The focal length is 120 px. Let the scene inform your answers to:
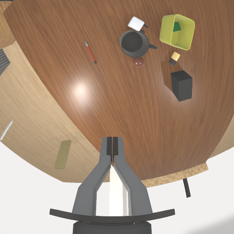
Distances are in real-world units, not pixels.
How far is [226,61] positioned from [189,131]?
1.615 ft

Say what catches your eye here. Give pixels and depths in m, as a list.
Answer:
- mug [135,44]: 0.336 m
- cube [176,26]: 0.260 m
- box [182,85]: 0.368 m
- battery [174,58]: 0.347 m
- plug [137,24]: 0.275 m
- ball [138,61]: 0.346 m

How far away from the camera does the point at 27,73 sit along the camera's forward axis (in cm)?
117.5

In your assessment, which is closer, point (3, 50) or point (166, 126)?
point (166, 126)

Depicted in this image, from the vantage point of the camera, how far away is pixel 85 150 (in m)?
2.44

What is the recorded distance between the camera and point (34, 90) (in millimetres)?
1357

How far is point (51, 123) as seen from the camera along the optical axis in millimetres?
1840

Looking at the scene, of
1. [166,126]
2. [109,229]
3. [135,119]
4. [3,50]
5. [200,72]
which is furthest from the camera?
[3,50]

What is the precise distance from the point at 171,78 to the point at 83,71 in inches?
13.92

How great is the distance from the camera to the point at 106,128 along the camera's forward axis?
62.7cm

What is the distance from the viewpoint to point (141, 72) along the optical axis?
0.41 m

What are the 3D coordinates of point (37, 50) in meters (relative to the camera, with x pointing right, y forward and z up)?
(-0.302, 0.322, 0.256)

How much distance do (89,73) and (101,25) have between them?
0.613ft

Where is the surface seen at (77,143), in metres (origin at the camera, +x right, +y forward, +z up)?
(-0.807, 2.265, -0.552)

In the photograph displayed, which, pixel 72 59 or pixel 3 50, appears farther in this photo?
pixel 3 50

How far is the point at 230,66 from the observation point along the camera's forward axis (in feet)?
1.14

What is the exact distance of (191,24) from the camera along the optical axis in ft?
0.71

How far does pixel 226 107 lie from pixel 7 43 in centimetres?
212.8
